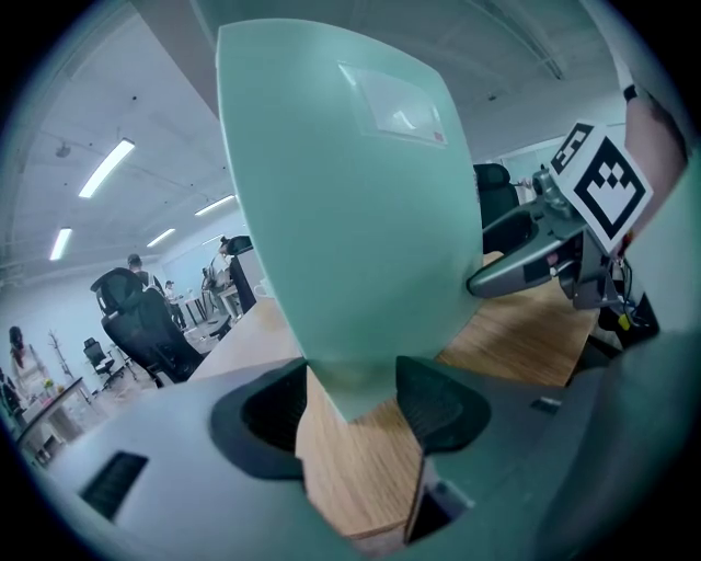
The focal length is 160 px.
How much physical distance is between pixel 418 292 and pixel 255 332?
41.2 cm

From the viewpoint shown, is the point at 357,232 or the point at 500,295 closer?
the point at 357,232

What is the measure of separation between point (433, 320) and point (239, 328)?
519 mm

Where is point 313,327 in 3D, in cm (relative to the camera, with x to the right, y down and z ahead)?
(-2.0, 2.5, 8.1)

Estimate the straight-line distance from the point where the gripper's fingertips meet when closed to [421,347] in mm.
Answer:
47

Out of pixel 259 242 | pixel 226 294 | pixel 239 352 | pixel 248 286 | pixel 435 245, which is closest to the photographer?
pixel 259 242

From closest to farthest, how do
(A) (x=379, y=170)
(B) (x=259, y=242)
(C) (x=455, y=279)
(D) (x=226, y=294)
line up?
(B) (x=259, y=242)
(A) (x=379, y=170)
(C) (x=455, y=279)
(D) (x=226, y=294)

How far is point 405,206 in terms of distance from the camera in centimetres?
9.6

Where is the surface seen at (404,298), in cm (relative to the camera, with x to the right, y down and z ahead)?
(3.4, 1.4, 10.4)

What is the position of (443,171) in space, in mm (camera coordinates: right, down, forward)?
(71, -84, 107)

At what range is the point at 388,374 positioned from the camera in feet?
0.35

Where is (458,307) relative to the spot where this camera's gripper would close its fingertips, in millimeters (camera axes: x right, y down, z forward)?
(88, -27, 22)

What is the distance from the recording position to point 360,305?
0.303ft

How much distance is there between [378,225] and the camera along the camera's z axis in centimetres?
9.0

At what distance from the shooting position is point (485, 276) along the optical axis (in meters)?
0.12

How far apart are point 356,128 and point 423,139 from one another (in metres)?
0.06

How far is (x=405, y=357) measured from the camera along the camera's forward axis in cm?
8.8

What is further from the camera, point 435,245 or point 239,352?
point 239,352

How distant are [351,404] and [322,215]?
0.12 m

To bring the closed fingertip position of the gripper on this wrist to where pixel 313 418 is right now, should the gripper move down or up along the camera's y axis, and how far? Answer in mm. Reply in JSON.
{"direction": "down", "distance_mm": 82}

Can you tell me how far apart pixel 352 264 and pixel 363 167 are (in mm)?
54

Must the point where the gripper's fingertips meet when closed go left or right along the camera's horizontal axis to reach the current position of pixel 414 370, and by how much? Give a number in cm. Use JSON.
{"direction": "right", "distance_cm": 2.4}

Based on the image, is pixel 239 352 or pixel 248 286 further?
pixel 248 286

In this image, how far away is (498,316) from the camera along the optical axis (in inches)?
6.75

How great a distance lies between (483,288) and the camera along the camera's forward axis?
12.9cm

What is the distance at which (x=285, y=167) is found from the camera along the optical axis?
6.2cm

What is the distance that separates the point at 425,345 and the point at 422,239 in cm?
8.2
